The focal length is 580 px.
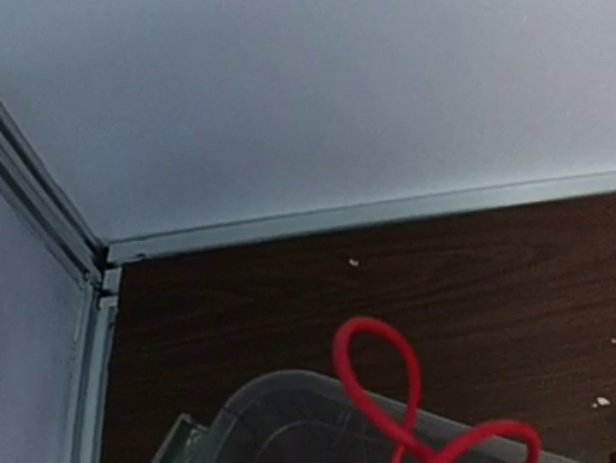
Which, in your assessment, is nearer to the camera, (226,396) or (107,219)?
(226,396)

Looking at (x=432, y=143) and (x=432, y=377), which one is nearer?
(x=432, y=377)

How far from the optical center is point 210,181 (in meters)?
0.47

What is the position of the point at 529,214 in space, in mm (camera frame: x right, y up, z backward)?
(179, 15, -447)

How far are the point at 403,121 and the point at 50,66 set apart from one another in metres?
0.26

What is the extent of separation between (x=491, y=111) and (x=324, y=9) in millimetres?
154

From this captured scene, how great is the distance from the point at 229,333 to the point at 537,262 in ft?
0.79

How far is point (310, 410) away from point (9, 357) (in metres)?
0.27

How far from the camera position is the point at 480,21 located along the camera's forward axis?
35.6cm

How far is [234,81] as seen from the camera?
0.39m

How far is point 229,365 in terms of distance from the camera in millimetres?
417

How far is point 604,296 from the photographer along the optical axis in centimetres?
39.1

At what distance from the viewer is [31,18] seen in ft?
1.10

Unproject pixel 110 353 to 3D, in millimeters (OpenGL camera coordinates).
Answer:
(-160, -98, -445)

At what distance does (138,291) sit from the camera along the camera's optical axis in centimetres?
47.3

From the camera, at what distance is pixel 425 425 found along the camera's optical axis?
23.5 centimetres

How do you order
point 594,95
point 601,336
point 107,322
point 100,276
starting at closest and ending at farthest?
point 601,336, point 594,95, point 107,322, point 100,276

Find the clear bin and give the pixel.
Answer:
(224, 427)
